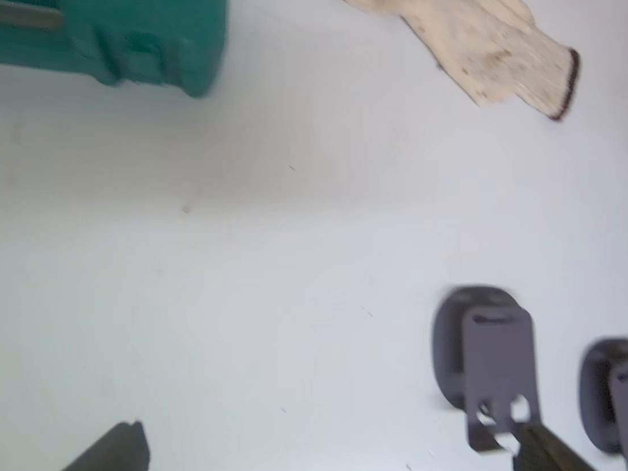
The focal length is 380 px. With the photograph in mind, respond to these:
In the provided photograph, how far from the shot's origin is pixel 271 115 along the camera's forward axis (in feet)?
0.877

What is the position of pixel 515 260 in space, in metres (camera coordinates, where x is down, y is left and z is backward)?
(0.018, -0.157, -0.289)

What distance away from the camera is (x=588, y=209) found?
0.311 metres

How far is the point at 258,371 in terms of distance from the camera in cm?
24.4

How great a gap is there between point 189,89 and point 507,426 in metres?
0.302

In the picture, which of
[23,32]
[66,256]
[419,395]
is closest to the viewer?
[23,32]

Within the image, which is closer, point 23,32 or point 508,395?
point 23,32

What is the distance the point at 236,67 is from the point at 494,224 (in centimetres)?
22.0

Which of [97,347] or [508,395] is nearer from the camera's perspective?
[97,347]

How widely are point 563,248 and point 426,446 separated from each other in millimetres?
182

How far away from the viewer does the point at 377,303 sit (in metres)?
0.264

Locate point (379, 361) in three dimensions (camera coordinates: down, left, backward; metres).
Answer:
(0.080, -0.045, -0.260)

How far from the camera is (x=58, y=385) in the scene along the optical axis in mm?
223

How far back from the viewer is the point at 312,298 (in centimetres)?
25.6

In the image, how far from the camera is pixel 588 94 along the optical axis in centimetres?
32.9

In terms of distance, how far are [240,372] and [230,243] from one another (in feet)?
0.249

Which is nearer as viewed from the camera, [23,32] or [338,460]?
[23,32]

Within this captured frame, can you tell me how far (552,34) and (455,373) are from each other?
11.41 inches

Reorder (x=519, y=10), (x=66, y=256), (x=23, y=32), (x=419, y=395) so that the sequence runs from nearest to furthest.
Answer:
(x=23, y=32)
(x=66, y=256)
(x=419, y=395)
(x=519, y=10)

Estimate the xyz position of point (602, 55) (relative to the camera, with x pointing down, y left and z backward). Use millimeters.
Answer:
(-157, -268, -340)

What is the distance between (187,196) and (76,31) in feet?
0.322

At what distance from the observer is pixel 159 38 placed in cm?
20.4

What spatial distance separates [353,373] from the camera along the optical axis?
0.837ft
